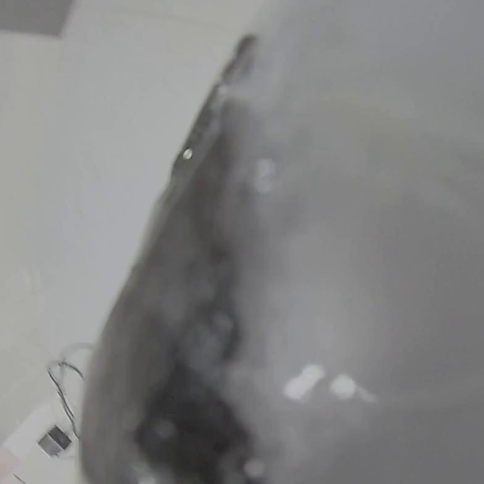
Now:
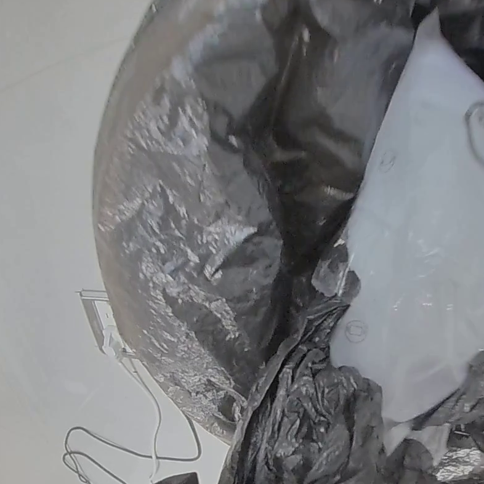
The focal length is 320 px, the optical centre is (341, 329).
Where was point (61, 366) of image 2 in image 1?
[114, 291]
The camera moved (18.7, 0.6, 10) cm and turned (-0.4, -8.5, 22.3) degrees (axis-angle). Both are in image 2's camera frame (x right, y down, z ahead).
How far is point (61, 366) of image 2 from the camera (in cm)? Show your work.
Same point in image 1: (114, 291)
Lens distortion: too large to triangulate
Depth by eye ≈ 48.4 cm
